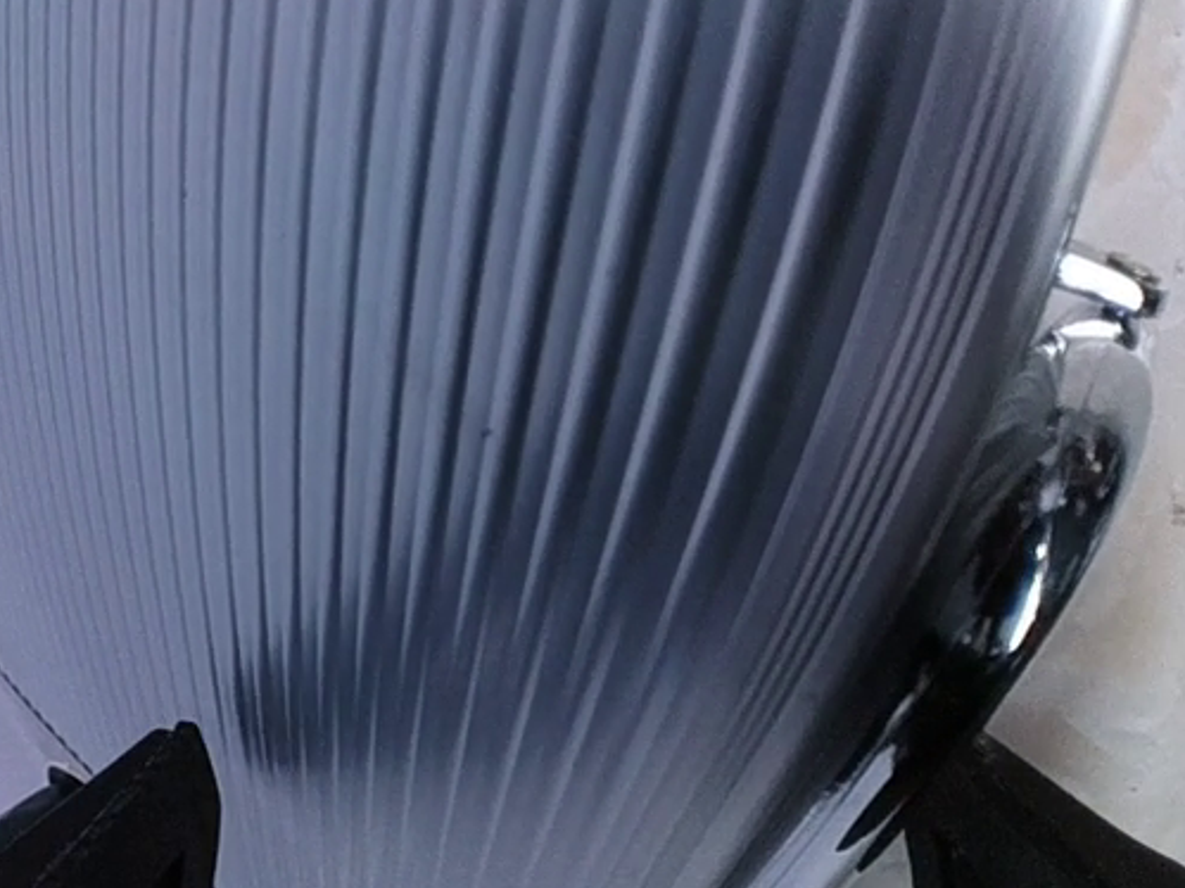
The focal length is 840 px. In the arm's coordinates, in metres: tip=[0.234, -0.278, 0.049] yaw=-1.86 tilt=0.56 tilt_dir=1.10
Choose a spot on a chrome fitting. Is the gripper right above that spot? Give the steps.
Chrome fitting: at (1031, 554)
Spot straight below the gripper: (556, 780)
Error right in the picture: about 0.043 m
Error up in the picture: about 0.052 m
Picture right, in the arm's axes = (cos(yaw), sin(yaw)) = (cos(-1.86), sin(-1.86)) = (-0.285, -0.958)
Picture up, in the arm's axes = (-sin(yaw), cos(yaw)) = (0.958, -0.285)
Move = error right * picture right + error up * picture up = 0.043 * (-0.285, -0.958) + 0.052 * (0.958, -0.285) = (0.038, -0.056) m
Goal = tip + move = (0.234, -0.278) + (0.038, -0.056) = (0.272, -0.334) m
Distance to move = sqrt(0.038^2 + (-0.056)^2) = 0.068 m
Lined up (within 0.02 m)? 0.068 >= 0.02, so no
